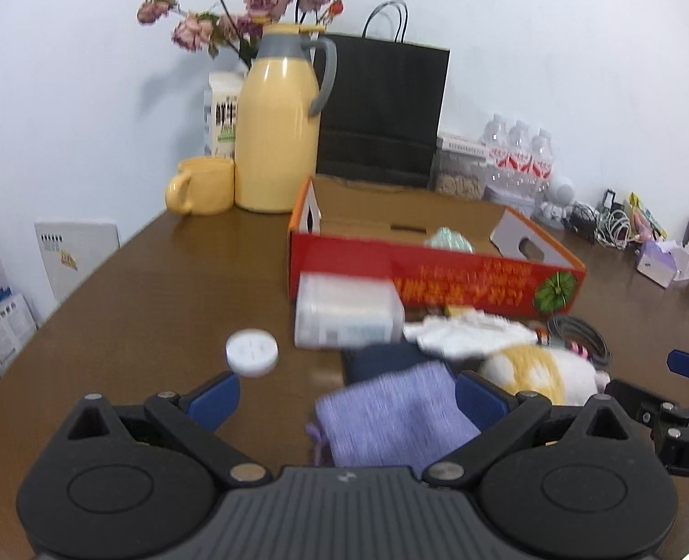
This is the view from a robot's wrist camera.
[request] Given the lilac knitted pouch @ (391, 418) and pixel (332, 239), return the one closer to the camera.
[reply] the lilac knitted pouch @ (391, 418)
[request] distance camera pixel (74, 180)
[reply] 74.5 centimetres
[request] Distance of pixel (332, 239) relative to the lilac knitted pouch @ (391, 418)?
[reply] 16.4 centimetres
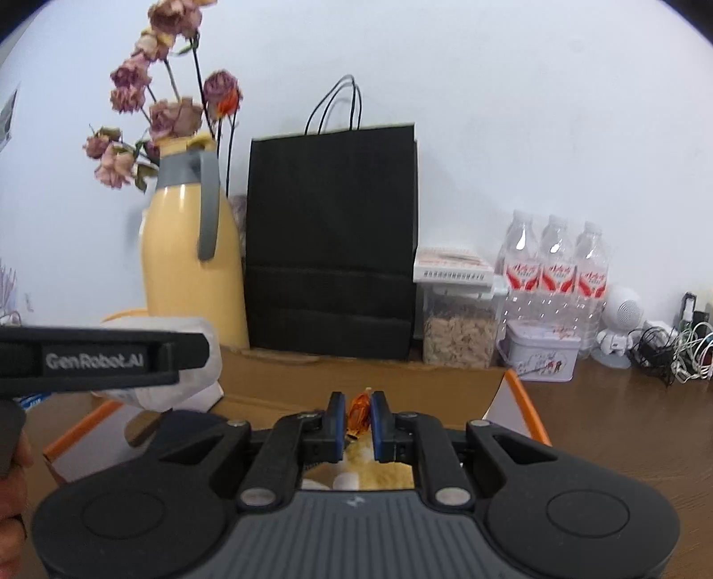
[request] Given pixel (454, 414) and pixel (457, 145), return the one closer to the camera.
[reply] pixel (454, 414)
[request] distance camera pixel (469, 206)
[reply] 48.9 centimetres
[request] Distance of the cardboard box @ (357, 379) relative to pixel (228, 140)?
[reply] 49.8 centimetres
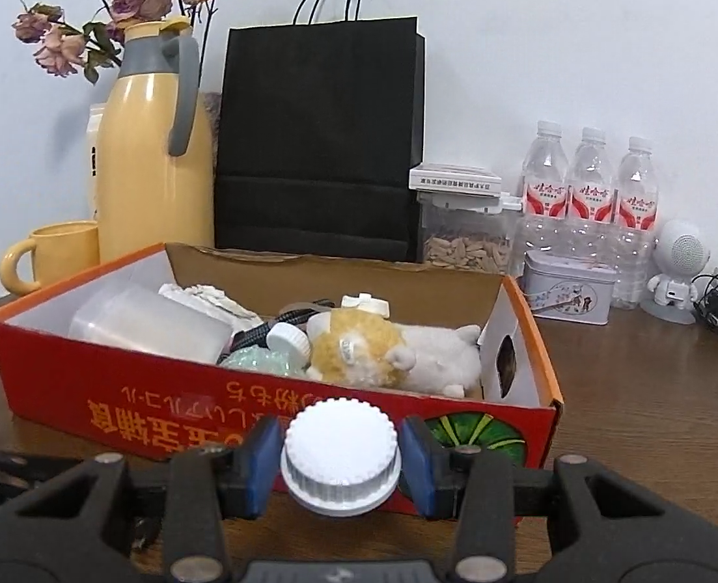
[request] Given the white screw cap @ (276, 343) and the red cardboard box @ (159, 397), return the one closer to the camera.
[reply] the red cardboard box
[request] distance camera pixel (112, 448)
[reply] 24.5 centimetres
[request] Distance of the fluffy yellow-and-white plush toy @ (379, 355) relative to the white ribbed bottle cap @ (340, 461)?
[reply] 11.9 centimetres
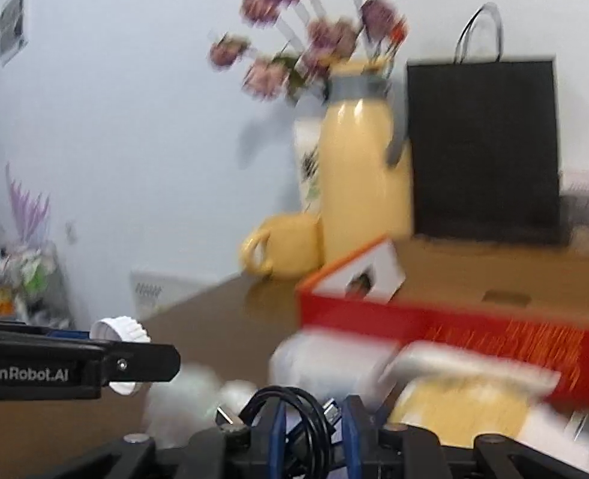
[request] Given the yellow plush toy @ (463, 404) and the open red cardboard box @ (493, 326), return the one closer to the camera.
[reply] the yellow plush toy
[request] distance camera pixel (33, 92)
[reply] 160.5 centimetres
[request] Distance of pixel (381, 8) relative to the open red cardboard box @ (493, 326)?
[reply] 51.5 centimetres
